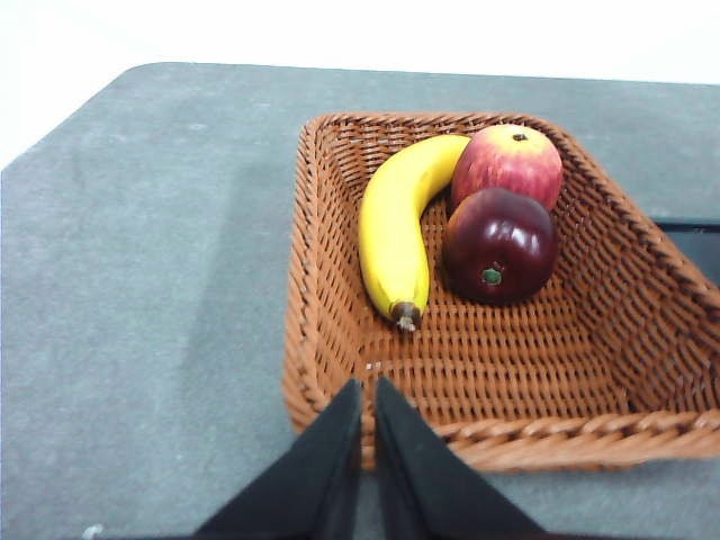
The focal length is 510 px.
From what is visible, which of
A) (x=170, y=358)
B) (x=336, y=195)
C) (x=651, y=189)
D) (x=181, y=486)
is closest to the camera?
(x=181, y=486)

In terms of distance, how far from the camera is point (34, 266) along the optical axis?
323 mm

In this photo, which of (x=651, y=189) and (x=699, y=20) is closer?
(x=651, y=189)

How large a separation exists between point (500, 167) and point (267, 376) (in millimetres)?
183

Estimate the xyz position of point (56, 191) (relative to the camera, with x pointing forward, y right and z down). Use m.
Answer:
(0.395, -0.240, -0.061)

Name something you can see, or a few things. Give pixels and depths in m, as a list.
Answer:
- banana (399,225): 0.288 m
- red-orange apple (509,163): 0.310 m
- dark purple fruit (498,244): 0.270 m
- wicker basket (338,326): 0.243 m

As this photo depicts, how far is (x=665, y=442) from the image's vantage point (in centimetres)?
17.3

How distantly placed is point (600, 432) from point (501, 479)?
0.208ft

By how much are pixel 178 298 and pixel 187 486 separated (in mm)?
124

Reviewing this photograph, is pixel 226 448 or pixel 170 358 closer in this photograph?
pixel 226 448

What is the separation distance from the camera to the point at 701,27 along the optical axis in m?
0.661

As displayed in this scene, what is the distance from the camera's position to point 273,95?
0.589 m

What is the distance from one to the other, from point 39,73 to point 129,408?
59.7cm

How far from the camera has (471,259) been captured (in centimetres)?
27.7

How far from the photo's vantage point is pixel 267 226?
0.372 m

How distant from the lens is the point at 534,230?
0.272 m

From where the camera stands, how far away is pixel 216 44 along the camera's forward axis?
0.649m

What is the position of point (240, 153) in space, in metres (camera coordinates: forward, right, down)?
(0.466, -0.117, -0.107)
